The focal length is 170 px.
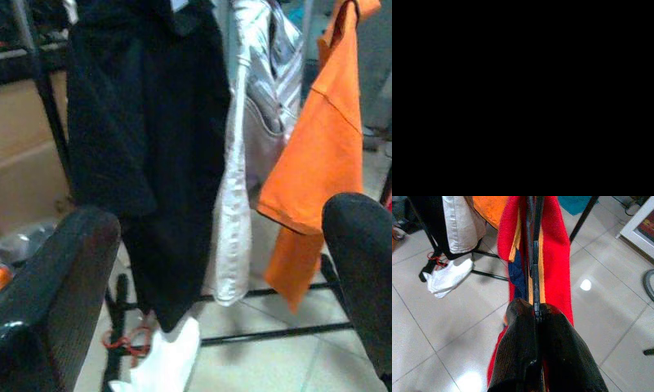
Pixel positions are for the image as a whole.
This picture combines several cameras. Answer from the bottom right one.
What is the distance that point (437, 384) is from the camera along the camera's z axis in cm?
64.6

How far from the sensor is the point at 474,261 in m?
0.910

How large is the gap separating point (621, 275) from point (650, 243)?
286 millimetres

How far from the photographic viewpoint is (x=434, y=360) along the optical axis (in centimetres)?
68.2

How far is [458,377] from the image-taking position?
665 mm

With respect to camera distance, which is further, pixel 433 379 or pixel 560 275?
pixel 433 379

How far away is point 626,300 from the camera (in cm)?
92.6

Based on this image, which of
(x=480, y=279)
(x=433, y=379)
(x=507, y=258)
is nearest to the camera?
(x=507, y=258)

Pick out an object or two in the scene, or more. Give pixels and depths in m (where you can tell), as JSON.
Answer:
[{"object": "black hanger", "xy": [533, 245]}, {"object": "white cloth", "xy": [445, 277], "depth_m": 0.815}]

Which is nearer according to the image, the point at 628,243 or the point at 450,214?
the point at 450,214

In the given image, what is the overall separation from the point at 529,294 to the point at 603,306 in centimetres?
89.5

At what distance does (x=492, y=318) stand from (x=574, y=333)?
2.460 ft

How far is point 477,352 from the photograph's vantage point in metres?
0.717

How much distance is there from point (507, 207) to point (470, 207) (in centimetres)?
43.1

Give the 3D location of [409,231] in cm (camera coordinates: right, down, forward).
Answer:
(-64.8, -34.5, 93.4)

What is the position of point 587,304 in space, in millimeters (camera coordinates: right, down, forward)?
(348, 66, 887)

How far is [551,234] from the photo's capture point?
13.0 cm

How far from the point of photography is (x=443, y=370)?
66.9 cm
